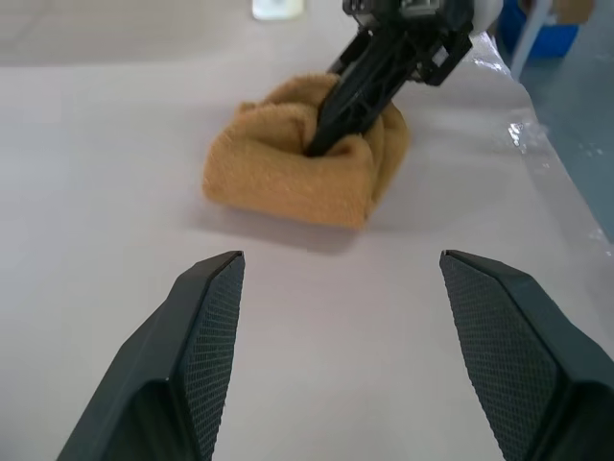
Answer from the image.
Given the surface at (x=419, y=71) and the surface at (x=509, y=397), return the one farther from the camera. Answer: surface at (x=419, y=71)
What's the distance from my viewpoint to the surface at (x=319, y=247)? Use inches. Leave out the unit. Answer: 7.2
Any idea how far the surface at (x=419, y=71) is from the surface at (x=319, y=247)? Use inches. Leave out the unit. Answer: 3.8
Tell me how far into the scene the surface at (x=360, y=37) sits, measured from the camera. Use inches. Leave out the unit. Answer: 8.0
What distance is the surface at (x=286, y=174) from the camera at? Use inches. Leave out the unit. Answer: 7.0
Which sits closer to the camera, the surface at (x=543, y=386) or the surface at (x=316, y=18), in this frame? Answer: surface at (x=543, y=386)
